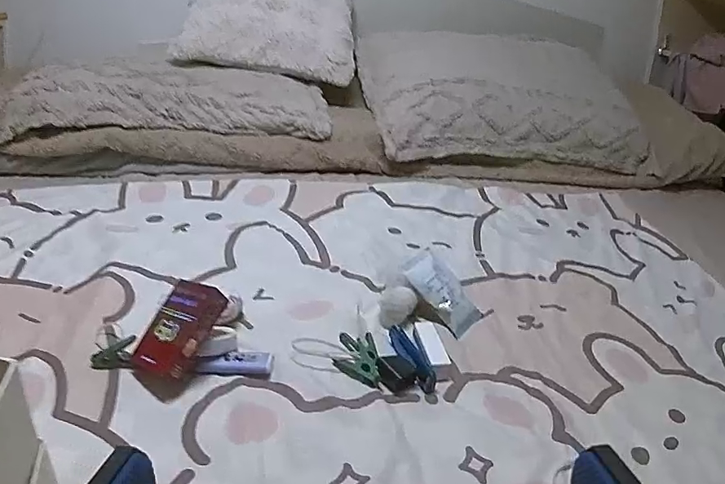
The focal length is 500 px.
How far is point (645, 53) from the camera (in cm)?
131.9
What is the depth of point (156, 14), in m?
1.027
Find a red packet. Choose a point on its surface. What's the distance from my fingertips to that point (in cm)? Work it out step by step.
Where the fingertips would meet: at (358, 439), depth ≈ 13.1 cm
Red packet: at (189, 313), depth ≈ 40.5 cm
Ahead = object depth − fingertip depth = 40.5 − 13.1 = 27.4 cm
Right of the fingertips ≈ -14.2 cm
Down from the fingertips ≈ -3.1 cm
Straight-line distance = √(ahead² + right² + down²) = √(27.4² + (-14.2)² + (-3.1)²) = 31.0 cm
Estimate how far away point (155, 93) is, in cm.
79.9
